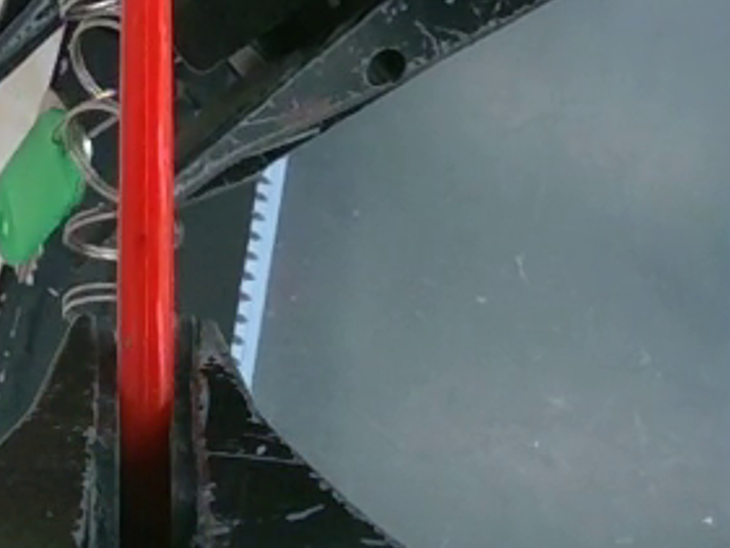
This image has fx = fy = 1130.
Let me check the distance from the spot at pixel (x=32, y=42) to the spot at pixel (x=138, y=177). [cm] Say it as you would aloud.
Thirteen centimetres.
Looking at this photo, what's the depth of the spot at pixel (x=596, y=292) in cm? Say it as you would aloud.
Sixty-nine centimetres.
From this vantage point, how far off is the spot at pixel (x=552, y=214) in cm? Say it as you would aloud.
Sixty-nine centimetres.
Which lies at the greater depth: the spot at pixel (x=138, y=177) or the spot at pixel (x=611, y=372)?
The spot at pixel (x=611, y=372).
